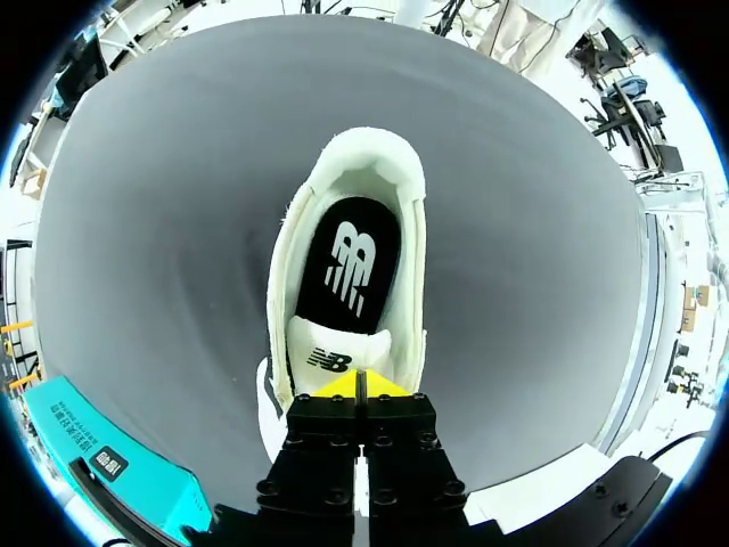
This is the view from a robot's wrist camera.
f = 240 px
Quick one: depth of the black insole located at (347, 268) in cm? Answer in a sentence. I'd say 16.0 cm.
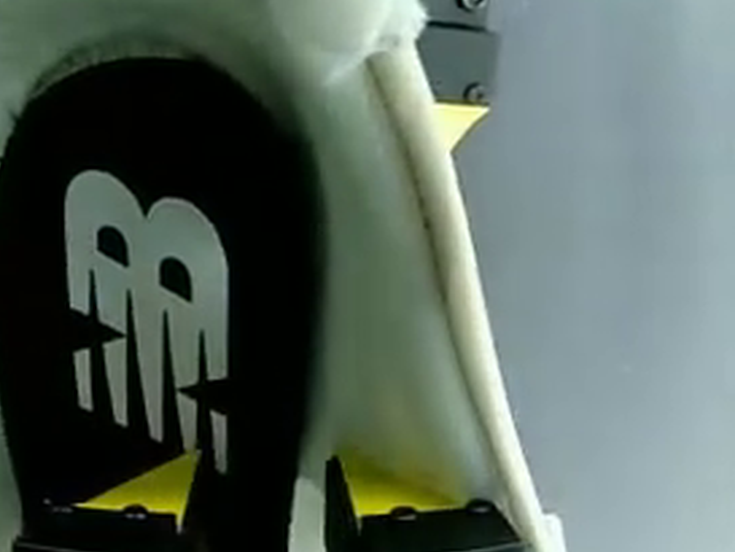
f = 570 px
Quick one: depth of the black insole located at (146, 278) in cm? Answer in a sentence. I'd say 9.3 cm.
